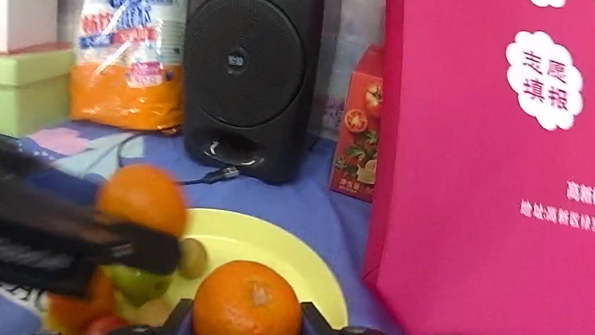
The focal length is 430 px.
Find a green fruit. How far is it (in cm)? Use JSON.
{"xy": [140, 287], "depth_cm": 24.8}
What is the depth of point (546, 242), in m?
0.22
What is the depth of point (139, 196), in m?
0.17
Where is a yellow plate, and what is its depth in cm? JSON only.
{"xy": [232, 235], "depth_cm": 31.8}
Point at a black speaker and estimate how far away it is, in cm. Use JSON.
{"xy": [263, 14], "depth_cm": 32.7}
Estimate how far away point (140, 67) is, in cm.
43.8
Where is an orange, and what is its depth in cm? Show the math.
Position in the image: (244, 308)
Opposite edges: (192, 318), (301, 318)
Size in pixels = 301 - 192 = 109 px
Physical size: about 3.2 cm
Distance from the camera = focal length * physical size / size in pixels = 430 * 3.2 / 109 = 12.6 cm
